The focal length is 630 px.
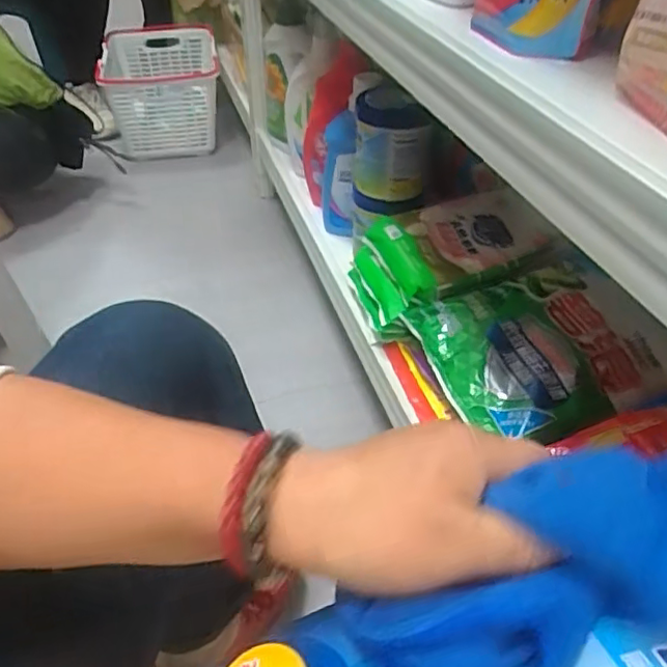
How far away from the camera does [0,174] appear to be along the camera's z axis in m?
1.324

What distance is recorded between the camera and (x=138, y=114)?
1.674m

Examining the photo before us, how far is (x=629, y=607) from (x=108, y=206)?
1468 millimetres

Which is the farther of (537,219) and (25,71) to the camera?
(25,71)

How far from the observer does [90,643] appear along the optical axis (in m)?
0.384

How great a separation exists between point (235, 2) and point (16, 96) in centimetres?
56.4

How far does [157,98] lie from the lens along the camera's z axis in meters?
1.601

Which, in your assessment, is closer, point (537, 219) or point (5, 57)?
point (537, 219)

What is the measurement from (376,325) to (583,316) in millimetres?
269

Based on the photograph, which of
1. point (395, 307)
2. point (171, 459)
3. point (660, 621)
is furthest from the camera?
point (395, 307)

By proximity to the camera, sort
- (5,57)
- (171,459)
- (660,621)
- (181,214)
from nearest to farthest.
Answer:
(660,621) < (171,459) < (5,57) < (181,214)

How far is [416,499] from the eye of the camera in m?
0.233

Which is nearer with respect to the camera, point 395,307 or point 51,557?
point 51,557

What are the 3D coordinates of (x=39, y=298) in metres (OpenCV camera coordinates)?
(-0.658, -0.079, 1.409)

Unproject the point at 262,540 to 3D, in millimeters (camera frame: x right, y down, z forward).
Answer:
(-27, 78, 237)

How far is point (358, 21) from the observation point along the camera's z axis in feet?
2.125

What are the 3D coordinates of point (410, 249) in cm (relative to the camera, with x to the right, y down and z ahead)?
(10.5, -11.4, 85.2)

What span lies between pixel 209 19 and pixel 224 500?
76.42 inches

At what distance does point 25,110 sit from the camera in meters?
1.315

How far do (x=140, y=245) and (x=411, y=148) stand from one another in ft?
2.580

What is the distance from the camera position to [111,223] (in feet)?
4.849

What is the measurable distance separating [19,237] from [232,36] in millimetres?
763

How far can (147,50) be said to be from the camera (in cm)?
185.3
